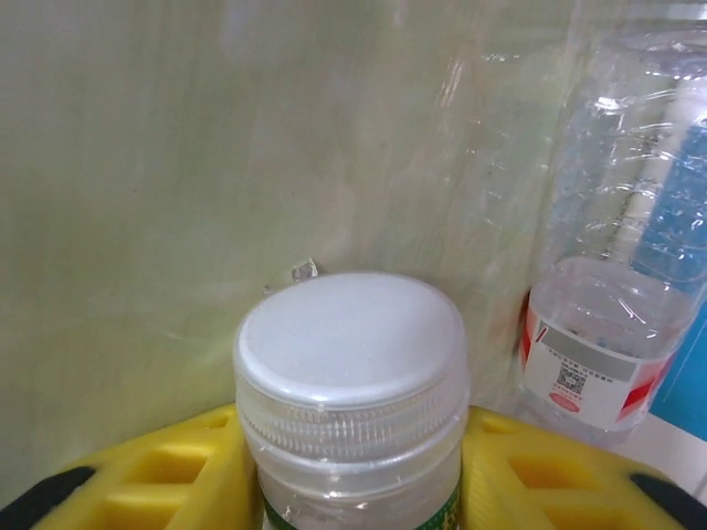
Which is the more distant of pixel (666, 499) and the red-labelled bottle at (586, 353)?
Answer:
The red-labelled bottle at (586, 353), it's more distant.
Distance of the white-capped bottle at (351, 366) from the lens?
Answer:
Its depth is about 0.063 m.
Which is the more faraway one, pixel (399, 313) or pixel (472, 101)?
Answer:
Farther: pixel (472, 101)
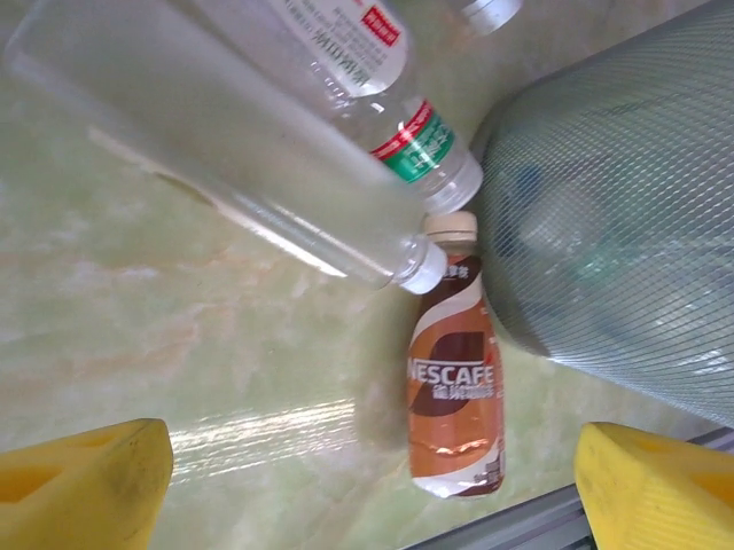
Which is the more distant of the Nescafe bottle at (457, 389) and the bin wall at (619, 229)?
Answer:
The Nescafe bottle, it's more distant.
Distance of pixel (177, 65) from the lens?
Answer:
Its depth is about 0.175 m.
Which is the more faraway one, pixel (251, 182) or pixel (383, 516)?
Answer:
Farther: pixel (383, 516)
